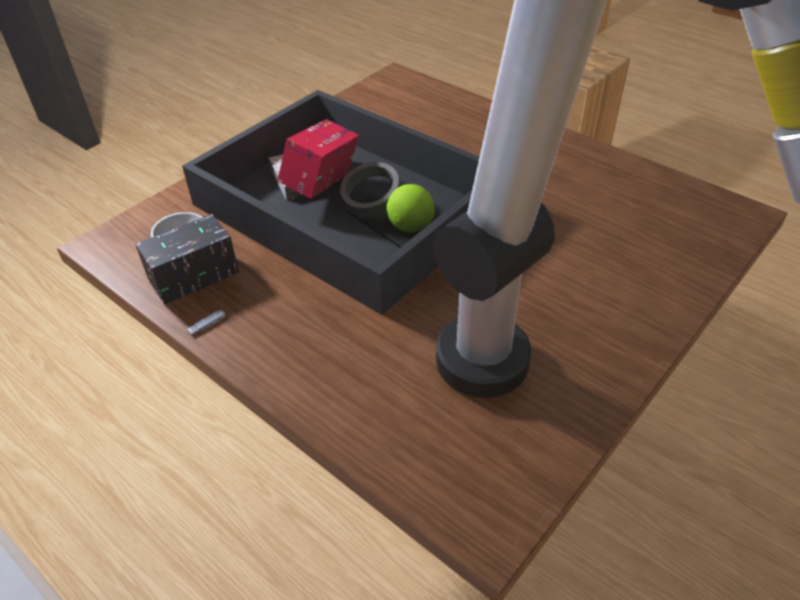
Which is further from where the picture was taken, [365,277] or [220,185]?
[220,185]

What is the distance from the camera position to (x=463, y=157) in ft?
3.588

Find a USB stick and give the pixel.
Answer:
[206,322]

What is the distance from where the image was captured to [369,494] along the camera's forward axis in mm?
767

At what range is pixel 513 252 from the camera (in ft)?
2.321

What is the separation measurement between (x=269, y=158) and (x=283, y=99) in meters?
1.992

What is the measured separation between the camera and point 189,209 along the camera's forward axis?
1129 mm

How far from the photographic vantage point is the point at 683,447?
1763 millimetres

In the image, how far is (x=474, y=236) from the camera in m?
0.692

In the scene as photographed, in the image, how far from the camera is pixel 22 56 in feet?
8.781

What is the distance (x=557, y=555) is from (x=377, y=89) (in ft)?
3.527

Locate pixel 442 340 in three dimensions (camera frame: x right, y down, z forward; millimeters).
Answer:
(52, 50, 872)

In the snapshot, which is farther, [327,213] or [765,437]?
[765,437]

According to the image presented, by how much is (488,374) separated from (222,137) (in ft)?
7.500

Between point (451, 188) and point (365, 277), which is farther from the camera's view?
point (451, 188)

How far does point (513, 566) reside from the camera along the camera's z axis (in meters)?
0.702

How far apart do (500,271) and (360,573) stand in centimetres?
107.1

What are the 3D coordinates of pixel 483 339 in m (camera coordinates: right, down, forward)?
(0.096, 0.045, 0.810)
